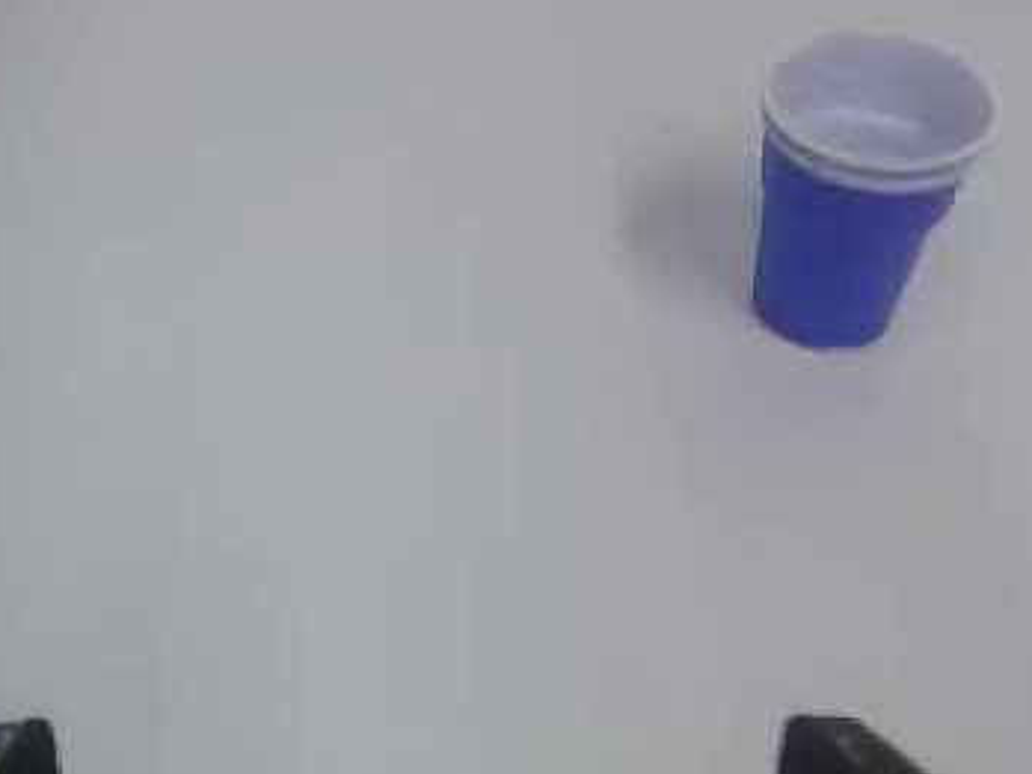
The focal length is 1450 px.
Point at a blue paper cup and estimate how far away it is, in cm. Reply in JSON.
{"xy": [876, 120], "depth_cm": 50.3}
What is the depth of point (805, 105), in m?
0.517
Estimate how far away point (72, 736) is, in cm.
41.6
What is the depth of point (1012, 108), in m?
0.608
